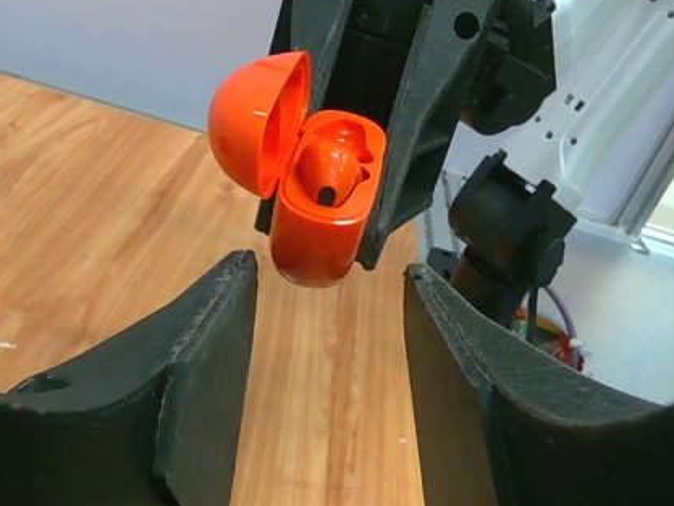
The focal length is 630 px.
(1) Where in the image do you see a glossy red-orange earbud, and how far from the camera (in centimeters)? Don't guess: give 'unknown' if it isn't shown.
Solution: (x=337, y=165), 13 cm
